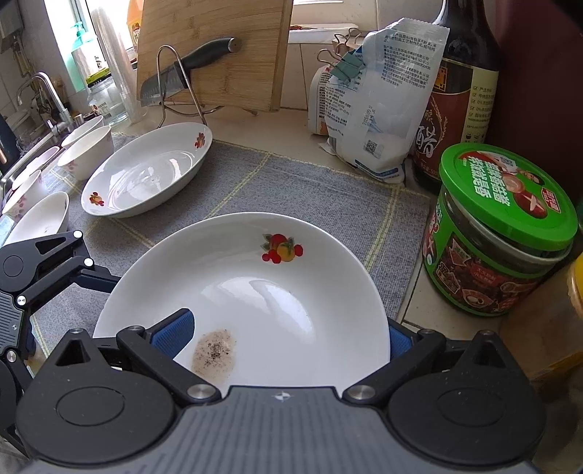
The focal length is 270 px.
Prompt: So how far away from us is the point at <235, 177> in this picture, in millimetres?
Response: Around 278 millimetres.

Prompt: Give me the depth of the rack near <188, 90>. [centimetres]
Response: Somewhere near 31.8 centimetres.

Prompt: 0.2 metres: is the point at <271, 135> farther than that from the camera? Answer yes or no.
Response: yes

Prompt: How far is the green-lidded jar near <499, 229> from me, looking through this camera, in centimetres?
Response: 9.9 centimetres or so.

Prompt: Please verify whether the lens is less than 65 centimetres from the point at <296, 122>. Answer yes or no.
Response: yes

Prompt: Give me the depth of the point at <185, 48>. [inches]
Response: Depth: 11.4 inches.

